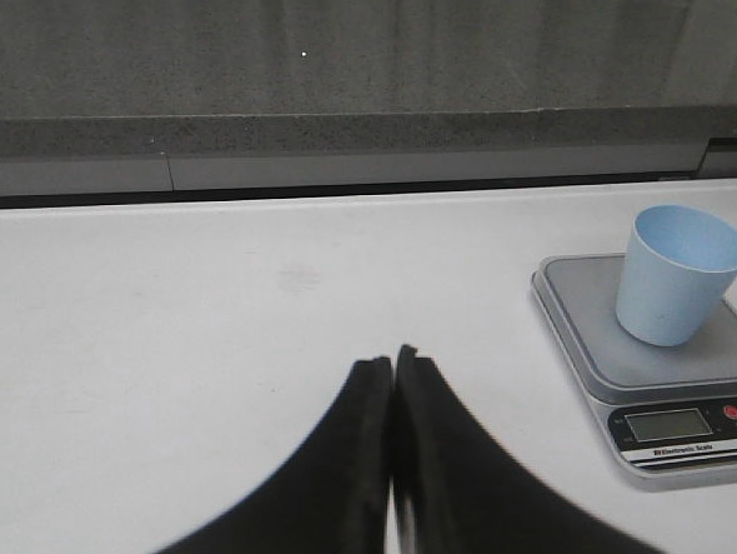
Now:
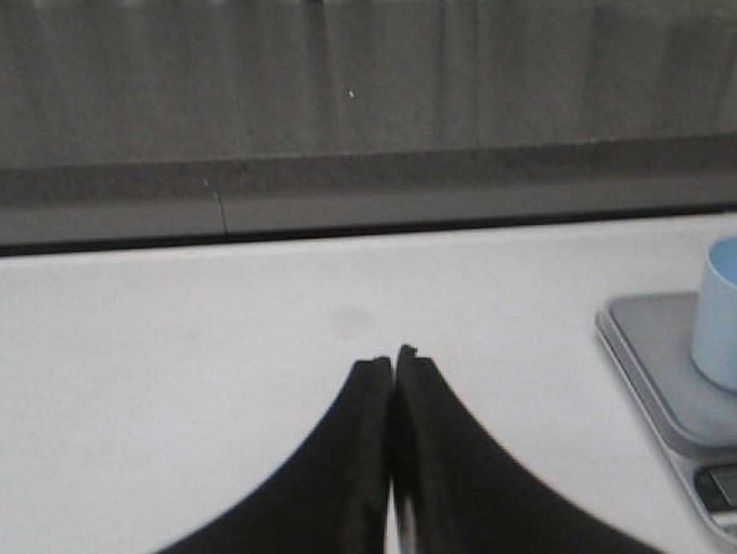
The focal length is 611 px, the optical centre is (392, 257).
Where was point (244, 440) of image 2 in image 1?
[191, 393]
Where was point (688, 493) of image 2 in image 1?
[603, 433]
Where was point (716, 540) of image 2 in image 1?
[625, 474]
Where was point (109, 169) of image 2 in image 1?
[52, 124]
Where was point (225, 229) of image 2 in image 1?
[173, 187]
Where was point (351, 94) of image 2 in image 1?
[303, 54]
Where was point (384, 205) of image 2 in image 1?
[334, 167]
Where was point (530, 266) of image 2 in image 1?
[474, 229]
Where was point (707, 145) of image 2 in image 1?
[644, 116]
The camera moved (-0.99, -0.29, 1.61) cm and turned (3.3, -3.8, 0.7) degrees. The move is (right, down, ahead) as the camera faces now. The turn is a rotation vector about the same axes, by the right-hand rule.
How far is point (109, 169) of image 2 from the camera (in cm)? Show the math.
Same point in image 1: (52, 124)
Lens distortion: small
With the camera's turn undone = (52, 124) rotated by (-3.3, 3.8, -0.7) degrees = (105, 168)
Disparity in x = 105 − 109 = -4 px, too small to triangulate
Estimated depth ≈ 57.1 cm
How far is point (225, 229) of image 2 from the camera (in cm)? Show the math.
Same point in image 1: (173, 187)
Lens distortion: small
With the camera's turn undone = (173, 187) rotated by (-3.3, 3.8, -0.7) degrees = (218, 226)
Disparity in x = 218 − 225 = -7 px, too small to triangulate
Estimated depth ≈ 63.3 cm
